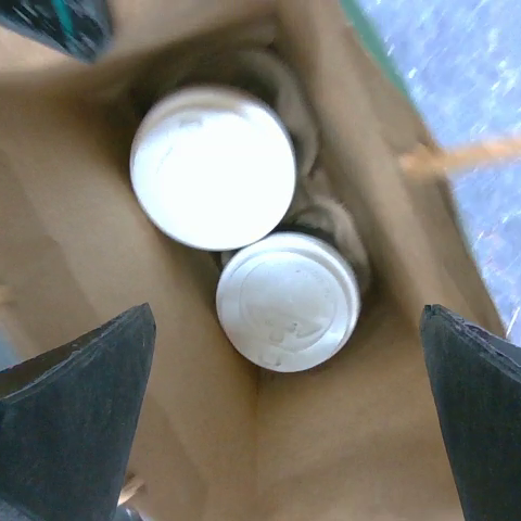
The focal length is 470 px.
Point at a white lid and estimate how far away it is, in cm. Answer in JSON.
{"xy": [289, 297], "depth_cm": 28.5}
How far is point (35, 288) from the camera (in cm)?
16.6
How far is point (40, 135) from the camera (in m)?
0.198
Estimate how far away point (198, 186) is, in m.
0.252
